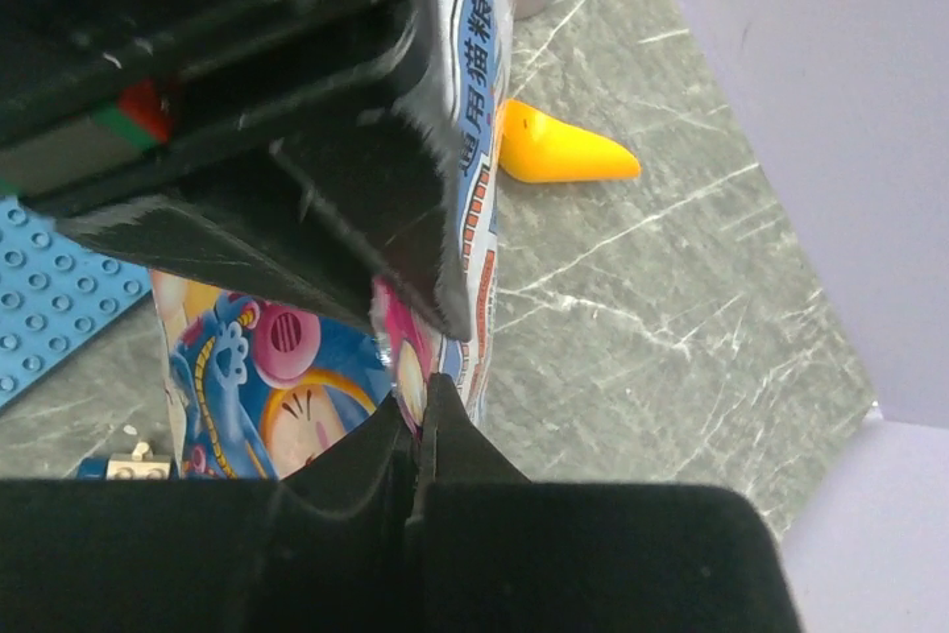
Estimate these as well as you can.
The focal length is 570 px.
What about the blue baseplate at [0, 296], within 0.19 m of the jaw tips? no
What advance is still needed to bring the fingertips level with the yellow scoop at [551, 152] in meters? 0.273 m
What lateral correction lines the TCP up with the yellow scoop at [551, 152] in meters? 0.079 m right
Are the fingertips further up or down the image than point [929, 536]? up
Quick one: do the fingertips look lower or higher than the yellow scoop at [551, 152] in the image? lower
